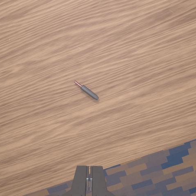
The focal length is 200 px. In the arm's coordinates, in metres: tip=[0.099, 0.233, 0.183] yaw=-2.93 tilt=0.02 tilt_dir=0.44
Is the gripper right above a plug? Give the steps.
Plug: at (87, 91)
Where the gripper would land: (94, 95)
Error right in the image ≈ -0.014 m
Error up in the image ≈ 0.008 m
Image right, in the arm's axes = (cos(yaw), sin(yaw)) = (cos(-2.93), sin(-2.93)) = (-0.978, -0.210)
Image up, in the arm's axes = (-sin(yaw), cos(yaw)) = (0.210, -0.978)
Move = error right × image right + error up × image up = -0.014 × (-0.978, -0.210) + 0.008 × (0.210, -0.978) = (0.015, -0.005) m
Goal = tip + move = (0.099, 0.233) + (0.015, -0.005) = (0.114, 0.228) m
Distance to move = √(0.015² + (-0.005)²) = 0.016 m
Lined up (within 0.02 m)? 0.016 < 0.02, so yes
